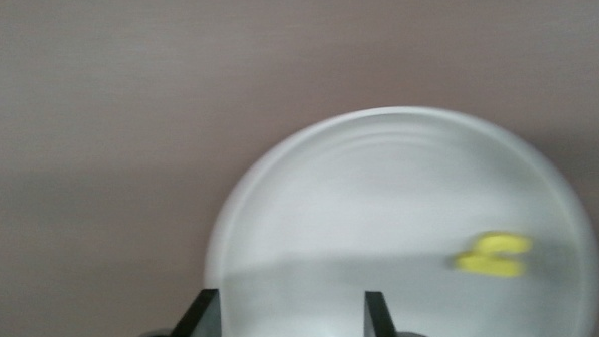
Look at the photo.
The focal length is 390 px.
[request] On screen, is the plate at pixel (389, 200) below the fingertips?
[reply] No.
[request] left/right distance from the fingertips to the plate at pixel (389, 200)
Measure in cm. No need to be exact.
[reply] Right: 5 cm.
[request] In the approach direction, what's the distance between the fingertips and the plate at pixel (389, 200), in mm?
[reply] Roughly 58 mm.
